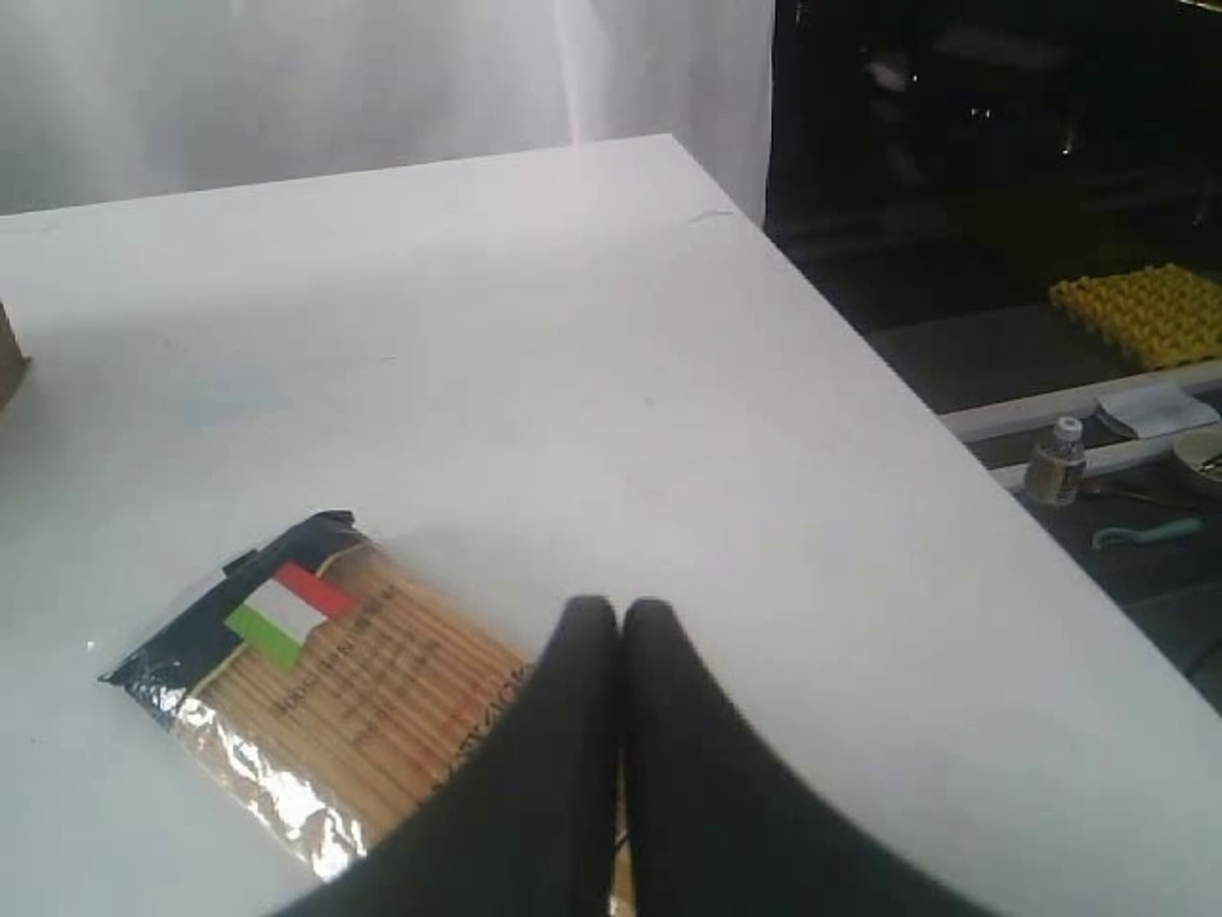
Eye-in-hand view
Pretend the robot grabs the small bottle and brings it to the long Italian-flag pasta packet. Does the gripper carry it left or right in the frame?
left

The small bottle stays where it is. Does the long Italian-flag pasta packet need to move up or down in the image to get there?
up

From where the camera sits, is the long Italian-flag pasta packet farther or closer than the small bottle?
closer

